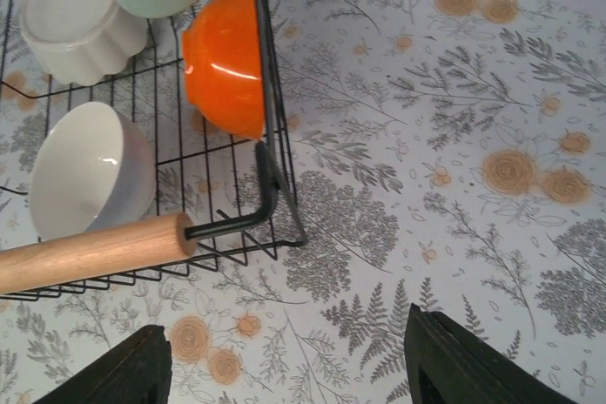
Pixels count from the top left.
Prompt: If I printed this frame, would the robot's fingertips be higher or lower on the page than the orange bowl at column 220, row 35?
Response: Lower

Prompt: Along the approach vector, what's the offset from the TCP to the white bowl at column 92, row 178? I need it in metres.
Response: 0.249m

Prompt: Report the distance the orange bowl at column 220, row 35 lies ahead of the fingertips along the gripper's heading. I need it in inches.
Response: 9.0in

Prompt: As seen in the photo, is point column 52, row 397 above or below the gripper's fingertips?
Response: Below

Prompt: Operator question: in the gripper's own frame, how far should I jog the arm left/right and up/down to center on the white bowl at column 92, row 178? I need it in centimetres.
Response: Left 18.0cm, then down 4.8cm

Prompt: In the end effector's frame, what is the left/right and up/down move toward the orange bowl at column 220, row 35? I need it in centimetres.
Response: Left 5.0cm, then up 7.2cm

